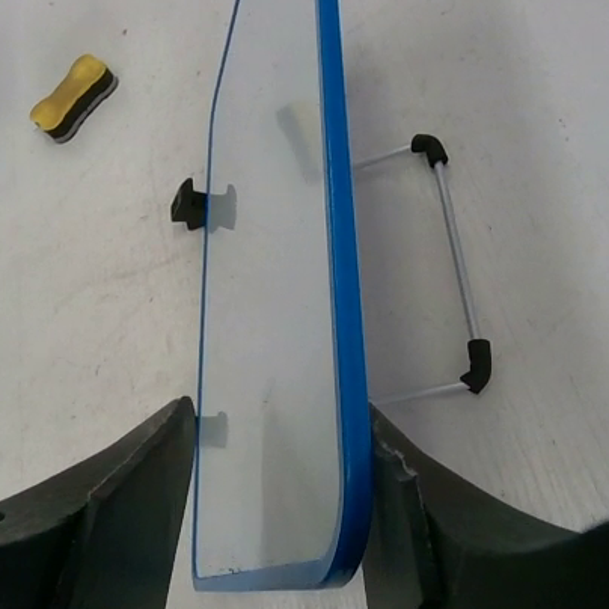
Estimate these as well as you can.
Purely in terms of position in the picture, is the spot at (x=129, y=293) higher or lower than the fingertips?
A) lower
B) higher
B
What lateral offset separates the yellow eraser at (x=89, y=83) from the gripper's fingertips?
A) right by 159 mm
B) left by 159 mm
B
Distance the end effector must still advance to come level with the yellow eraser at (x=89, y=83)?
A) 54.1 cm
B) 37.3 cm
B
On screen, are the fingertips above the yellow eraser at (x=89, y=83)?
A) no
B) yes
A
